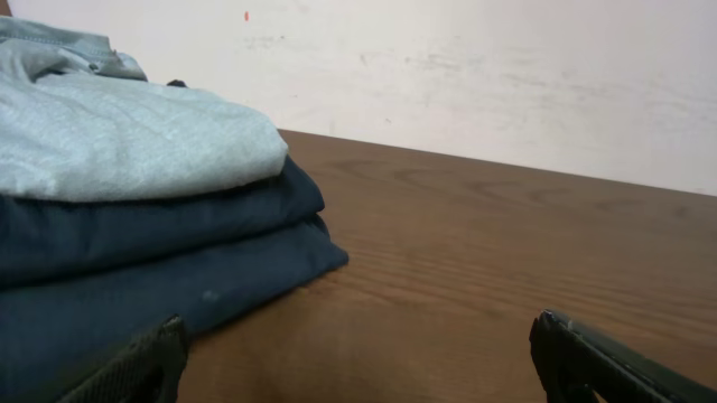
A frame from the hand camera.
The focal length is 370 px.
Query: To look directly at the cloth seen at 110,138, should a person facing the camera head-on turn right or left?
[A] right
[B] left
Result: [A] right
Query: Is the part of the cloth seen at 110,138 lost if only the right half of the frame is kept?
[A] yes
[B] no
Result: [A] yes
